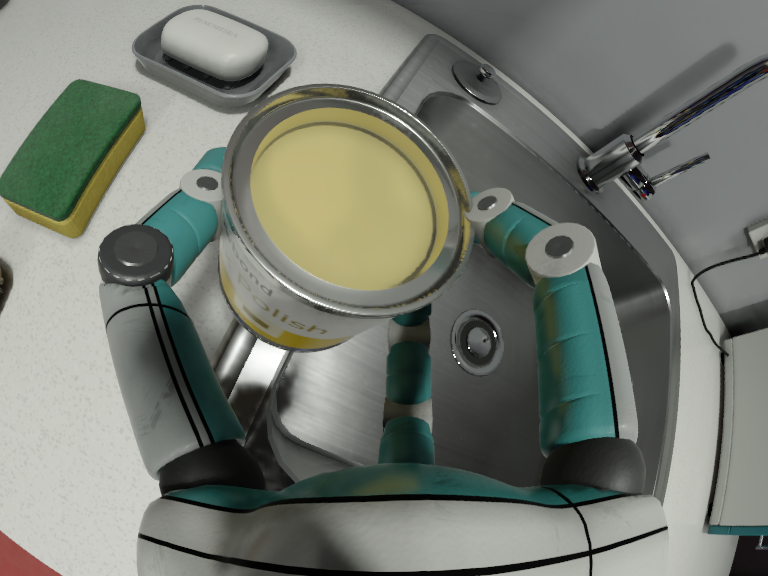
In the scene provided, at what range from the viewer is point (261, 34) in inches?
8.39

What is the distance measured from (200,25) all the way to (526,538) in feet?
1.005

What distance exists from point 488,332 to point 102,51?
0.542 metres

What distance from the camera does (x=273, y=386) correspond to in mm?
189

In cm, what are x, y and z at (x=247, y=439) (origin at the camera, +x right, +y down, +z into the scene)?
(-7.4, 8.2, 17.4)

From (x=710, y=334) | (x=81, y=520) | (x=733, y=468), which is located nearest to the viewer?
(x=81, y=520)

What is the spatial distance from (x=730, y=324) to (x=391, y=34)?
92.0 cm

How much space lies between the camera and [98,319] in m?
0.157

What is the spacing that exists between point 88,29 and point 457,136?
0.406 m

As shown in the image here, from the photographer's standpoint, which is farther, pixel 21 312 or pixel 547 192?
pixel 547 192

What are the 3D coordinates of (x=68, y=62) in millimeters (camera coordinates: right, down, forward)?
(-262, -187, 175)

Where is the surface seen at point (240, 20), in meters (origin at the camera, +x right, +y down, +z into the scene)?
(-0.119, -0.222, 0.225)

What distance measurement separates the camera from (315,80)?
10.43 inches

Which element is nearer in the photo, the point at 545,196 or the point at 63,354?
the point at 63,354

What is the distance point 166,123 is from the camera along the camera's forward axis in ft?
0.665

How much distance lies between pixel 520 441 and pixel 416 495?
0.505m

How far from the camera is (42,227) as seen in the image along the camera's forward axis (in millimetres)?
150

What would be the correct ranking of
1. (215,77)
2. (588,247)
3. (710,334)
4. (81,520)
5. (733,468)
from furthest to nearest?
1. (710,334)
2. (733,468)
3. (215,77)
4. (81,520)
5. (588,247)

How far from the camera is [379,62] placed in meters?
0.304

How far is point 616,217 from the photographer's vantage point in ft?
1.333

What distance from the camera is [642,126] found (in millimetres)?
365

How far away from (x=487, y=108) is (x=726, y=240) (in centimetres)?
50.3

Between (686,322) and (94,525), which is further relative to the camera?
(686,322)
